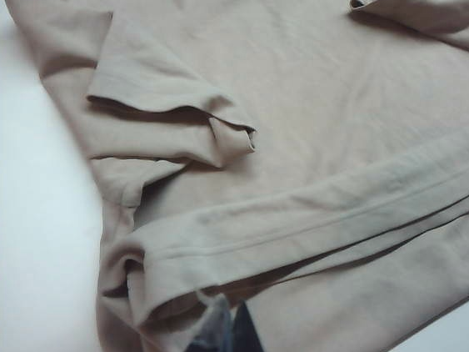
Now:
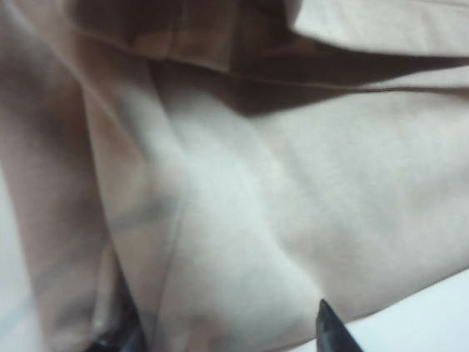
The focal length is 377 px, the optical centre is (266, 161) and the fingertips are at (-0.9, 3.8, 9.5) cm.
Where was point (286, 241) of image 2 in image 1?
out of view
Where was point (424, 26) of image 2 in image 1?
[294, 246]
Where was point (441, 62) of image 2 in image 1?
[312, 258]
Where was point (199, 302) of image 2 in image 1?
out of view
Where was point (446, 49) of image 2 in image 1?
[310, 253]
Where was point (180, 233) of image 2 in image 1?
out of view
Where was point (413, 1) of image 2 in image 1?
[284, 238]
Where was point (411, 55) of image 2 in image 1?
[290, 263]
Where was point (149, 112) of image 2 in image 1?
[166, 340]
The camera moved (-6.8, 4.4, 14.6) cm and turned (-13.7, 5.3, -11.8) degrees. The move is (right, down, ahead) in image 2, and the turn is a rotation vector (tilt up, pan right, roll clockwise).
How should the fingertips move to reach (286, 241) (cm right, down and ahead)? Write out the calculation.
Same point in image 1: out of view, so can't triangulate
Estimated depth ~ 11.8 cm
Right of the camera = (x - centre x) * depth / focal length = (286 - 266) * 11.8 / 377 = 0.6 cm
Down from the camera = (y - centre y) * depth / focal length = (241 - 161) * 11.8 / 377 = 2.5 cm
Offset = (right, down, depth) - fingertips = (0.6, 2.5, 11.8) - (-0.9, 3.8, 9.5) = (1.5, -1.3, 2.3) cm
Is that point where the fingertips would close? no
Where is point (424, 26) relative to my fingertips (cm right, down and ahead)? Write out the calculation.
Same point in image 1: (294, 246)
Lens distortion: small
With the camera's turn undone = (294, 246) rotated by (13.7, -5.3, 11.8) degrees = (251, 155)
Disparity in x = 251 - 424 = -173 px
Pixels from centre = 251 - 266 = -15 px
Depth = (focal length * move right - pixels from centre * move ahead) / disparity = (377 * (-6.8) - (-15) * 14.6) / (-173) = (-2563.6 - (-219)) / (-173) = -2344.6 / (-173) = 13.6 cm
Right of the camera = (x - centre x) * depth / focal length = (424 - 266) * 13.6 / 377 = 5.7 cm
Down from the camera = (y - centre y) * depth / focal length = (26 - 161) * 13.6 / 377 = -4.9 cm
Offset = (right, down, depth) - fingertips = (5.7, -4.9, 13.6) - (-0.9, 3.8, 9.5) = (6.6, -8.7, 4.1) cm
Is that point where the fingertips would close? no
